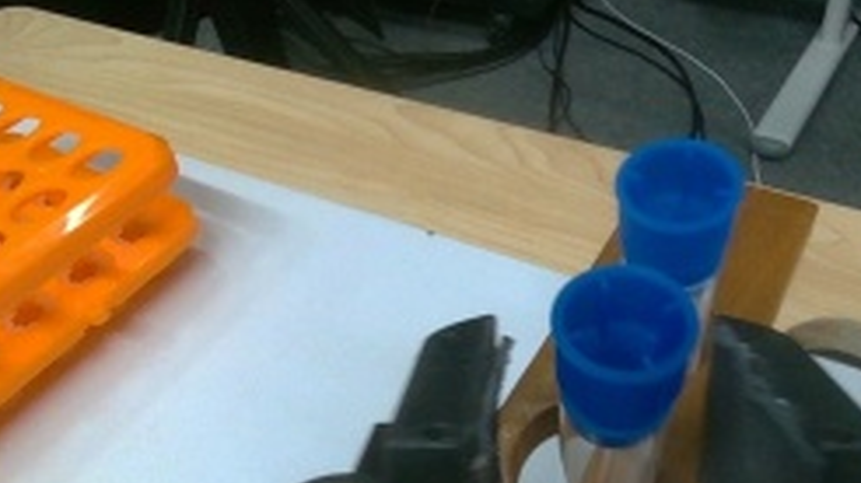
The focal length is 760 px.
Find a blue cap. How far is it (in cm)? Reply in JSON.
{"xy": [624, 320], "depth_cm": 7.4}
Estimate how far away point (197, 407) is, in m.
0.240
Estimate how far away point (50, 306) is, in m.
0.243
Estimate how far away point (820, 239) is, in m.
0.296
